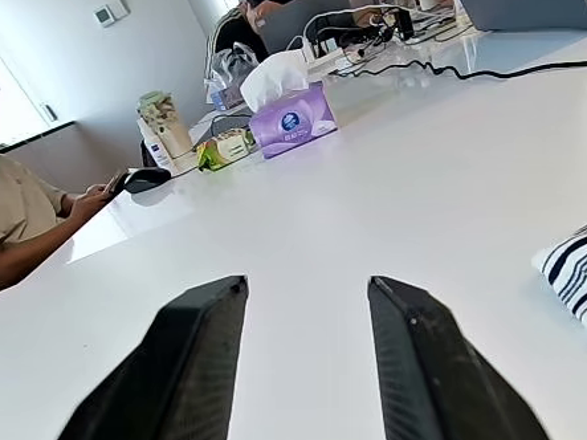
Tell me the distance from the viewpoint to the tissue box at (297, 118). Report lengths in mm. 572 millimetres.
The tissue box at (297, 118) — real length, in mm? 112 millimetres.
